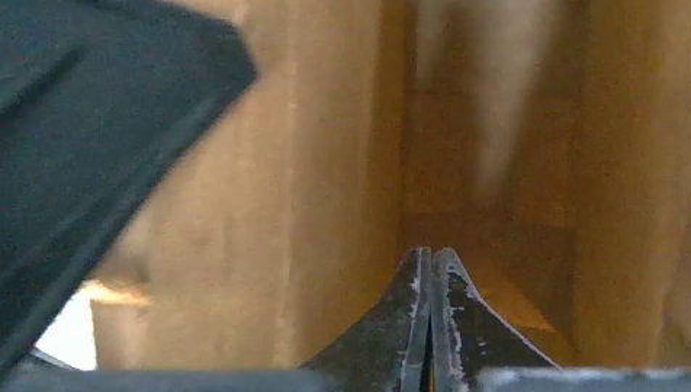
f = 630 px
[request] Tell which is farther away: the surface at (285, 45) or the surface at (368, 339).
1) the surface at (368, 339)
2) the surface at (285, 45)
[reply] 2
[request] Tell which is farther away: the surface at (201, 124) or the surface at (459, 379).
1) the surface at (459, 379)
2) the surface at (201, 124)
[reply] 2
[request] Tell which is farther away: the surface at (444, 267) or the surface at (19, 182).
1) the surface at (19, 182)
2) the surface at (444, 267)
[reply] 2
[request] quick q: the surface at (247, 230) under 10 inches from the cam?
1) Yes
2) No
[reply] 1
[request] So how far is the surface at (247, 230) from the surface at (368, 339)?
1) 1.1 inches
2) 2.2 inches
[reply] 2
